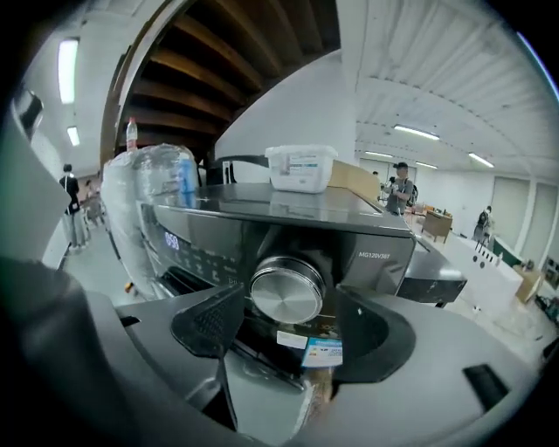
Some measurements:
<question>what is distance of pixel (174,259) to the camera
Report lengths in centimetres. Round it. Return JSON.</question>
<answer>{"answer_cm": 14}</answer>
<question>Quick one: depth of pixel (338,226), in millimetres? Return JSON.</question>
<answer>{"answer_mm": 91}</answer>
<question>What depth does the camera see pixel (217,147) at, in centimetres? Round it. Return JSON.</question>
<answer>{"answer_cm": 159}</answer>
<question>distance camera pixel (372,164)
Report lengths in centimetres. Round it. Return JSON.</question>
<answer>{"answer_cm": 483}</answer>
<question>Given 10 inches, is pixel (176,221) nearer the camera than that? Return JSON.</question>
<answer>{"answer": true}</answer>
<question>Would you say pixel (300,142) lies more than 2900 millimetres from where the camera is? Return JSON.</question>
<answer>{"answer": false}</answer>
